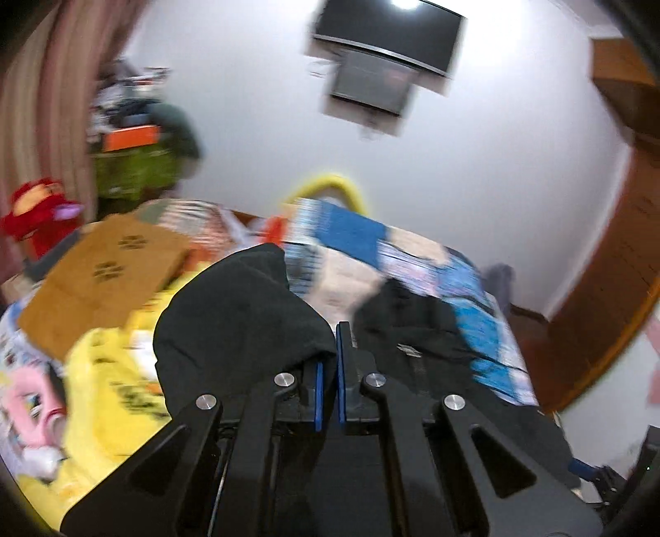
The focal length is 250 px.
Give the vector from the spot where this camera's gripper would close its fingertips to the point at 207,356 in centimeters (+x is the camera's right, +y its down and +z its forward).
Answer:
(-7.6, 2.1, 0.6)

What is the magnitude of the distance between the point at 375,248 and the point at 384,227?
4.50 inches

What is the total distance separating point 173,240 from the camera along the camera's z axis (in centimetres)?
62.6

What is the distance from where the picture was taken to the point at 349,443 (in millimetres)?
266

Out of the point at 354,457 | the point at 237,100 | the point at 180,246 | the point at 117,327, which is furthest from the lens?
the point at 237,100

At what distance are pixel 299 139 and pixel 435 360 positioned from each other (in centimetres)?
123.9

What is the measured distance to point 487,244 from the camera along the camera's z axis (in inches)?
54.95

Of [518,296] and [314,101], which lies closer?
[314,101]

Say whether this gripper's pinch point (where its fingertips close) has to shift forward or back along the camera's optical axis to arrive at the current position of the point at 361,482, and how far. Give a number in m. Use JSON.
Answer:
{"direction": "forward", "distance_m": 0.088}

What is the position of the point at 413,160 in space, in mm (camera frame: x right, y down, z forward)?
(440, -562, 1213)

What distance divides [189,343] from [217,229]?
76.6 centimetres

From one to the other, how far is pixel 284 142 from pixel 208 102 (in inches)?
21.56

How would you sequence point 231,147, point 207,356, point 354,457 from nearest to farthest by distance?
point 207,356, point 354,457, point 231,147

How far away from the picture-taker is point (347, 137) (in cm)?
119.6

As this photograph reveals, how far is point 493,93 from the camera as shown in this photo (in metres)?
0.915

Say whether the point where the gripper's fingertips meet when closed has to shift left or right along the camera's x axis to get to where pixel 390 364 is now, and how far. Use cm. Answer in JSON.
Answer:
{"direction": "right", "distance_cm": 9.7}

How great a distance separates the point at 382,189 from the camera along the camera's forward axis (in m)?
1.325

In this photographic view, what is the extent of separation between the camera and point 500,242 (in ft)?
4.499

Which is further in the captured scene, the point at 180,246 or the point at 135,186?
the point at 135,186

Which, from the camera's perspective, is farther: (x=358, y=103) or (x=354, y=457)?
(x=358, y=103)

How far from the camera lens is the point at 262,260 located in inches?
6.85

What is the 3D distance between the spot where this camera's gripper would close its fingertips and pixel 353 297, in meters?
0.414

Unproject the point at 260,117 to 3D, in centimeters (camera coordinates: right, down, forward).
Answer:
(-38.1, -80.6, 117.1)

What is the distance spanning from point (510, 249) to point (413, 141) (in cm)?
96.5

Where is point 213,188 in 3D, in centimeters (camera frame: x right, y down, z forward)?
(-73.3, -49.0, 141.4)

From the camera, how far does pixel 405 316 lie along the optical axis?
1.514ft

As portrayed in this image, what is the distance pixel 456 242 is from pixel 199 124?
171.9 cm
